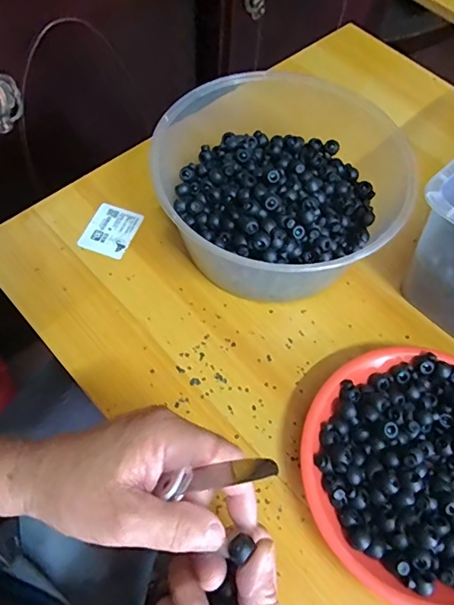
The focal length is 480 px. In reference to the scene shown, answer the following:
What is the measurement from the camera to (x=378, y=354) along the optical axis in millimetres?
411

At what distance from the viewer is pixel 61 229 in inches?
19.13

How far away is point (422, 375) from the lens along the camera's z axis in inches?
16.04

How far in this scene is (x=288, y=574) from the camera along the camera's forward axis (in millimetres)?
359

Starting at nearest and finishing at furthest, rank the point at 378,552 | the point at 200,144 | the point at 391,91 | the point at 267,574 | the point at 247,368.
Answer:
1. the point at 267,574
2. the point at 378,552
3. the point at 247,368
4. the point at 200,144
5. the point at 391,91

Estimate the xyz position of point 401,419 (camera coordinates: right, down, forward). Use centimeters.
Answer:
(13.9, 9.4, 38.2)

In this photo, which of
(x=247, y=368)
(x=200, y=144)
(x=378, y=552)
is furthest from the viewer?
(x=200, y=144)

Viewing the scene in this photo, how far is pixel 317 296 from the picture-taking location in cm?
46.3

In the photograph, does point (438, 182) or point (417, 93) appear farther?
point (417, 93)

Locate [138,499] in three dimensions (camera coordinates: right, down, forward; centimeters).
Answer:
(-4.7, 10.4, 25.2)

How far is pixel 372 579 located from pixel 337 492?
0.198 ft

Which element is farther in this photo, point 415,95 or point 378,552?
point 415,95

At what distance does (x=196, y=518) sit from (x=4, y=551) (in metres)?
0.15

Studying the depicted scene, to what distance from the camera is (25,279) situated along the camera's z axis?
46.2 cm

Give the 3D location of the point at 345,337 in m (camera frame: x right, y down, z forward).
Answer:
(0.111, 0.033, 0.445)

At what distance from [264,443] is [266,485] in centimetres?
3.3

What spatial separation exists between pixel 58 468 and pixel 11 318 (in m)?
0.63

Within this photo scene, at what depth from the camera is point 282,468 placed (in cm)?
39.2

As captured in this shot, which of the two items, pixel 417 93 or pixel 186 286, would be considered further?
pixel 417 93

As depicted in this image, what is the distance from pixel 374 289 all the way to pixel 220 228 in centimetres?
16.5

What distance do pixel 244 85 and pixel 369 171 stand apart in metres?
0.15

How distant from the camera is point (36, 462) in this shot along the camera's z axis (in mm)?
263

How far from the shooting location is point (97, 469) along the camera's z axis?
9.98 inches
